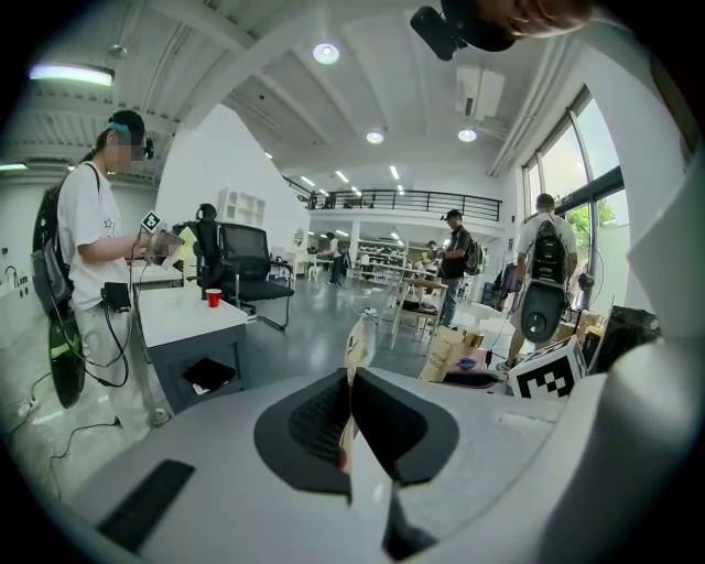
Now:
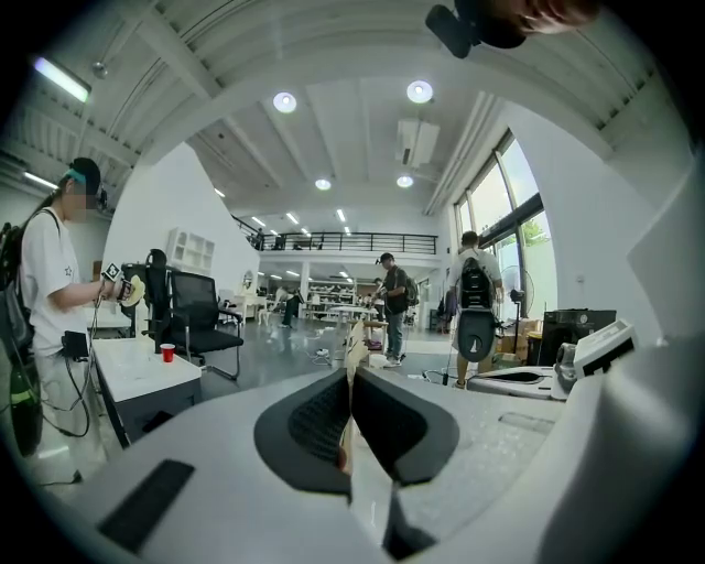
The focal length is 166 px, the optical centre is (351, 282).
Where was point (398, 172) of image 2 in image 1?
[459, 124]
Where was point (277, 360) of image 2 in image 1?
[323, 315]
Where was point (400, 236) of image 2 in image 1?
[460, 197]
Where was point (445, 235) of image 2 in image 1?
[511, 200]
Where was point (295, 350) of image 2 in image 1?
[342, 307]
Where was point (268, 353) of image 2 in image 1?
[315, 307]
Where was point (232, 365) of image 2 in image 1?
[282, 315]
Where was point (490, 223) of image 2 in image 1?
[563, 193]
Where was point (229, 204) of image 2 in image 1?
[278, 165]
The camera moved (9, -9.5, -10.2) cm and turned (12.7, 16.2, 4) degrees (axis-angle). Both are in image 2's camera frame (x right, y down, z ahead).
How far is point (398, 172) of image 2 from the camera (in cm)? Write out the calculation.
Same point in image 1: (459, 124)
Lens distortion: too large to triangulate
Depth by eye ~ 525.9 cm
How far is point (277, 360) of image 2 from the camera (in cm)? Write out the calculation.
Same point in image 1: (323, 315)
Lens distortion: too large to triangulate
Depth by eye ~ 198.8 cm
